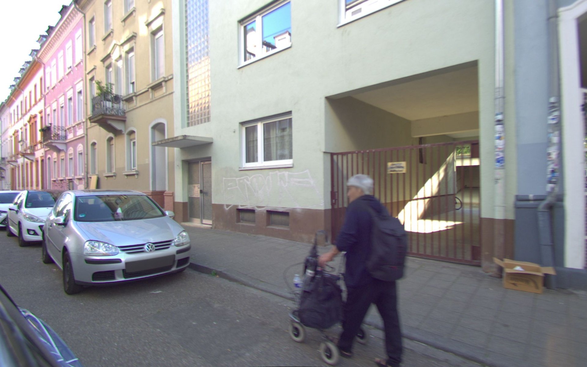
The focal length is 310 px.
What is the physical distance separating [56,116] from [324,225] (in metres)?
24.4

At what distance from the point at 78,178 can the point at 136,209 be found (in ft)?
49.4

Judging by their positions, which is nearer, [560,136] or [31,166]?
[560,136]

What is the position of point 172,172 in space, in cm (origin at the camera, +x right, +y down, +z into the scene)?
(-418, -35, 1092)

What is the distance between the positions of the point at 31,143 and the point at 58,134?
10.4m

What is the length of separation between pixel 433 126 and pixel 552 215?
6467 mm

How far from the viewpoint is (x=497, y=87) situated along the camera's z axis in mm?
4488

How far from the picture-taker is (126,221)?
4.84 meters

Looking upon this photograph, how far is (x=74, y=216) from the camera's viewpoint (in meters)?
5.66

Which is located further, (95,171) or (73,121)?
(73,121)

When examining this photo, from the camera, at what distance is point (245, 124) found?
845 cm

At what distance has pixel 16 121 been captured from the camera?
117ft

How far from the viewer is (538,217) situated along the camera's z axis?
4115 millimetres

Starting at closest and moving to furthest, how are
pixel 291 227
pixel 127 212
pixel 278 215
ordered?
pixel 127 212
pixel 291 227
pixel 278 215

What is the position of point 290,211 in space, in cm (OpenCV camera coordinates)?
(3, 66, 715)

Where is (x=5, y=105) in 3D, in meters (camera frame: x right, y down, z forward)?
(-35.35, -9.37, 38.12)

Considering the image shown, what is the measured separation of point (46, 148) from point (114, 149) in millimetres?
10827

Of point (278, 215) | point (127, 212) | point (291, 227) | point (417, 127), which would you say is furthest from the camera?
point (417, 127)

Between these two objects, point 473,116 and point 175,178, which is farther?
point 175,178

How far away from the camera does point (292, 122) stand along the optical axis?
7.03 metres

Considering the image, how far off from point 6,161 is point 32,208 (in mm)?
45782

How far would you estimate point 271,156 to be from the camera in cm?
827

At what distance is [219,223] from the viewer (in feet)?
29.6
